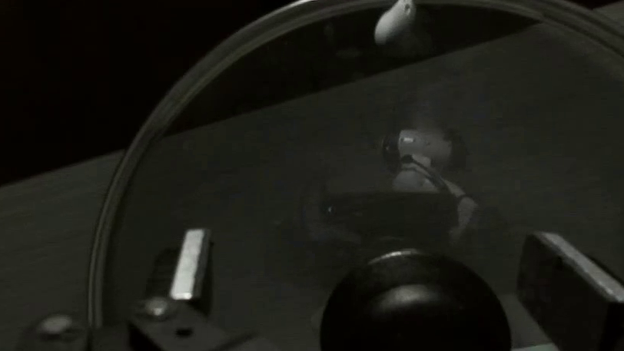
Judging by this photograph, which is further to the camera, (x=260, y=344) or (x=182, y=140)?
(x=182, y=140)

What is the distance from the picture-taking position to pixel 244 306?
0.230 m

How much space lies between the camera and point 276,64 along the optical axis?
0.727ft

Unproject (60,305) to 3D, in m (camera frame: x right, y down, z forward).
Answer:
(-0.113, 0.058, 0.243)

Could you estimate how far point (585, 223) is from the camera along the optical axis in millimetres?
220

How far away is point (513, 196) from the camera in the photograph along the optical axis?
221 millimetres

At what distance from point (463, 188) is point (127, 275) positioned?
0.138m

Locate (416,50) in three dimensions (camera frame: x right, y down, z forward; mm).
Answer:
(39, -47, 219)

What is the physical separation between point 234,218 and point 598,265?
13.4 cm

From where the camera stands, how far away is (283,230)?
22.8 cm

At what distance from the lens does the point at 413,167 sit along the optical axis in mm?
223

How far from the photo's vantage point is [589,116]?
21.6 cm

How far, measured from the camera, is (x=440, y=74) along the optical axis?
221 mm

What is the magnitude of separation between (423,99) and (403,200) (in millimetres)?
39

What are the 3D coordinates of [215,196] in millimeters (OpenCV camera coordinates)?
(-40, 9, 229)

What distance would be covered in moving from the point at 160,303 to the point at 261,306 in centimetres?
12.1

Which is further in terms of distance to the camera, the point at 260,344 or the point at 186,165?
the point at 186,165

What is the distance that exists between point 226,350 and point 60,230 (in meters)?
0.176

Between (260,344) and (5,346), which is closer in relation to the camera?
(260,344)

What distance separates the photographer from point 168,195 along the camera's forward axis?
230 mm

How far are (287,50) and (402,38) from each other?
0.142 ft
